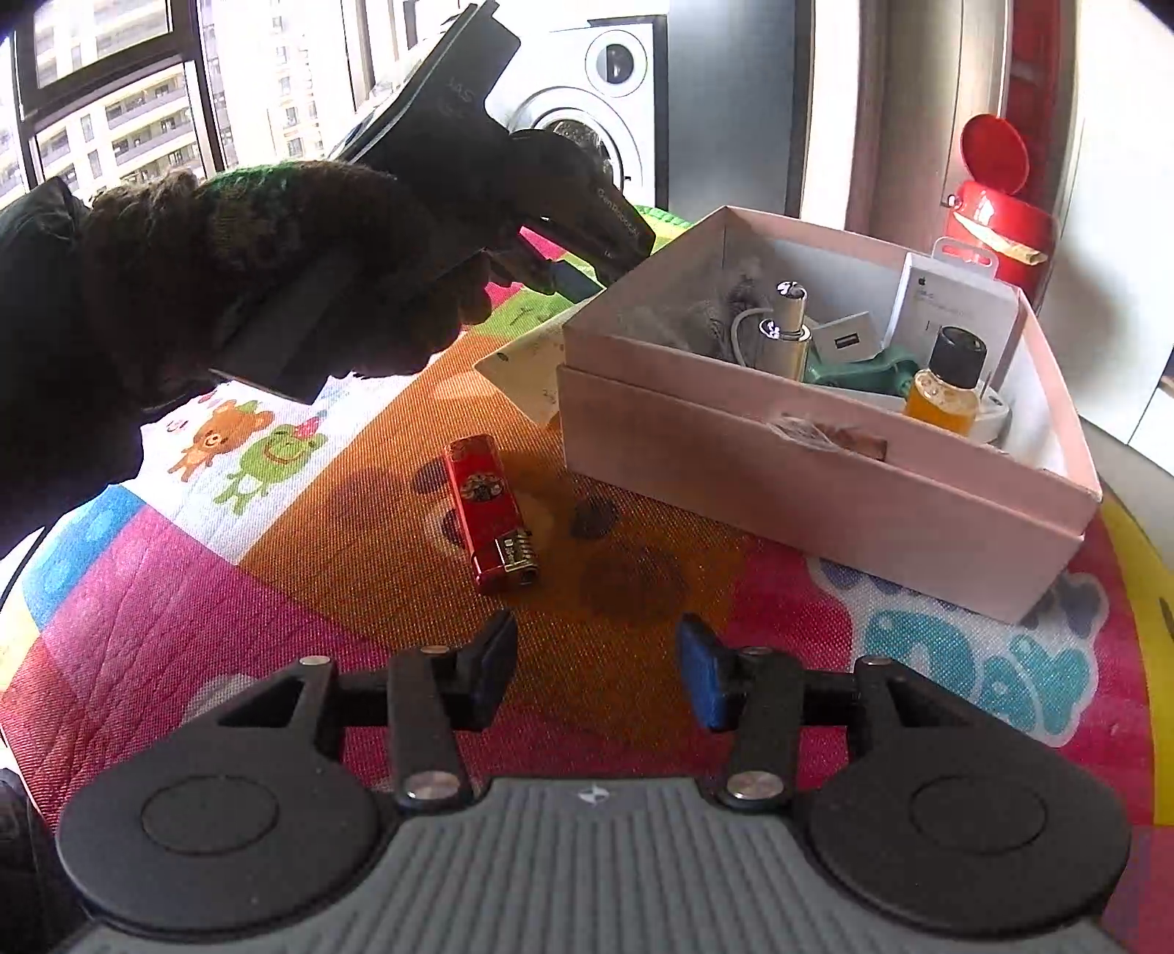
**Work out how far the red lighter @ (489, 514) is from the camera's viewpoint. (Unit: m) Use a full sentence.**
The range from the camera to the red lighter @ (489, 514) is 0.20 meters.

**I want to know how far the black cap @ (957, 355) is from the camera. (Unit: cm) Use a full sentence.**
Along the camera's viewing axis, the black cap @ (957, 355) is 16 centimeters out.

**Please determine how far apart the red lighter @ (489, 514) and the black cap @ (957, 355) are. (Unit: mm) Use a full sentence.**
The Euclidean distance from the red lighter @ (489, 514) to the black cap @ (957, 355) measures 182 millimeters.

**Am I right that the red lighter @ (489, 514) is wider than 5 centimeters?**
no

